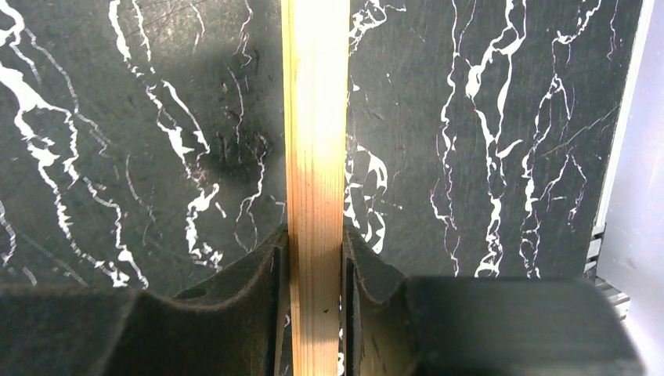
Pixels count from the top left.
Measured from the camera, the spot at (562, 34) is 0.24 m away.
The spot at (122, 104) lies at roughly 0.18 m from the camera.
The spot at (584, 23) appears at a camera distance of 0.24 m.
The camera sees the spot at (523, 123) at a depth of 0.26 m.
